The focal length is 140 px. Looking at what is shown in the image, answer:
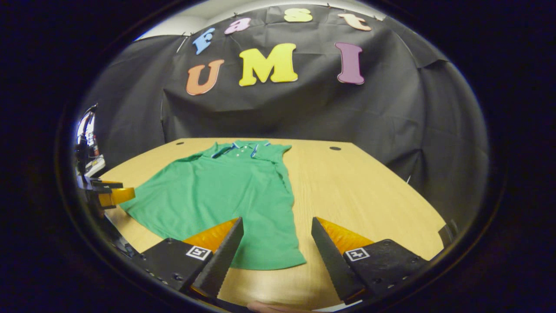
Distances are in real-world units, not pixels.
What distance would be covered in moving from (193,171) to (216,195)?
6.09 inches

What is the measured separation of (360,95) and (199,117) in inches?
38.85

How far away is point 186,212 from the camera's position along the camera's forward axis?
19.5 cm

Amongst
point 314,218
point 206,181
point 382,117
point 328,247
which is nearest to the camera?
point 328,247

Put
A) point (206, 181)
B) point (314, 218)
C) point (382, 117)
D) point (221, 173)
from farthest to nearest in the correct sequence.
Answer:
point (382, 117), point (221, 173), point (206, 181), point (314, 218)

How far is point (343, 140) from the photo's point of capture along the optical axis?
0.695 meters

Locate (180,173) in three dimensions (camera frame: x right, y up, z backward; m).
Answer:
(-0.283, -0.043, -0.326)

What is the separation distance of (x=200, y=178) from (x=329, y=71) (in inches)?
29.44

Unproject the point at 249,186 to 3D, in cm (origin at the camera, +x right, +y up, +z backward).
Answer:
(-6.4, -6.4, -29.1)

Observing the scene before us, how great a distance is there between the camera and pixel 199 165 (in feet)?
1.280

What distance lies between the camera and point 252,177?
13.06 inches

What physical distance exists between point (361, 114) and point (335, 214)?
629 mm

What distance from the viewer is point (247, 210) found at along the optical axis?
0.715 ft

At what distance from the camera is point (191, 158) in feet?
1.383

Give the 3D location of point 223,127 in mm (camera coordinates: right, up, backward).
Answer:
(-352, 232, -800)

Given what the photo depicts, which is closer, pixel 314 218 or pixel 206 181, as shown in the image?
pixel 314 218

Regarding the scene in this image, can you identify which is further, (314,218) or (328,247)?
(314,218)

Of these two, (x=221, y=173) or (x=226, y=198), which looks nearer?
(x=226, y=198)

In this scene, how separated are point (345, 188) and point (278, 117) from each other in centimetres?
56.9

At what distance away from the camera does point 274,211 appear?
0.217 meters

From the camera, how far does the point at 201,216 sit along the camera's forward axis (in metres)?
0.198

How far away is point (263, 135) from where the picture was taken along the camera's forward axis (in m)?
0.786

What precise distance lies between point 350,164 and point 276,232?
1.135 feet
